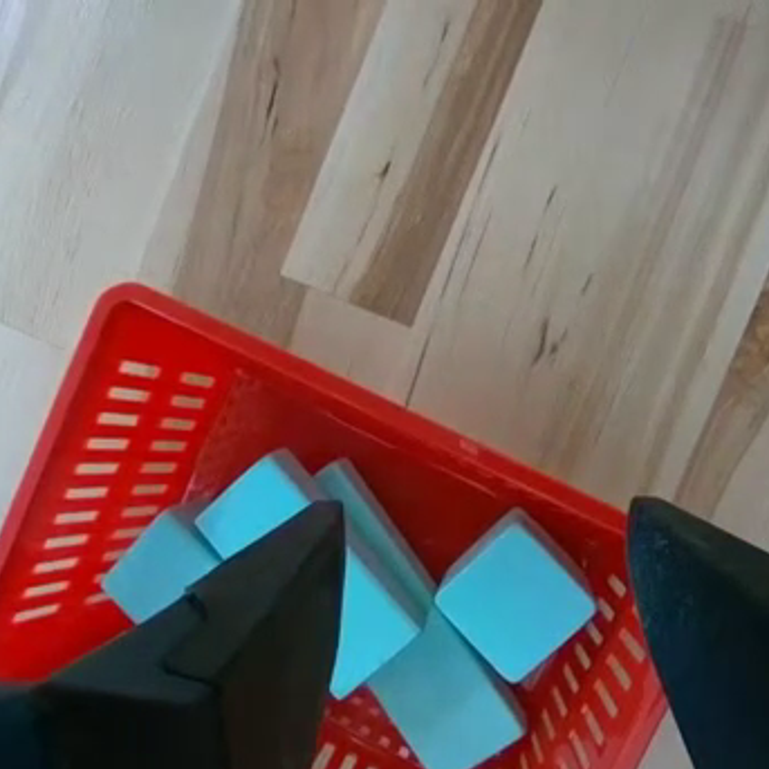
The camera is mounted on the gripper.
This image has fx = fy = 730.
Is the red bin seen at (x=90, y=485) within 5 cm of the gripper's line of approach? Answer yes or no.
=> no
In the approach direction, what's the distance between the fingertips and the red bin seen at (x=90, y=485)? Round it.
=> about 7 cm
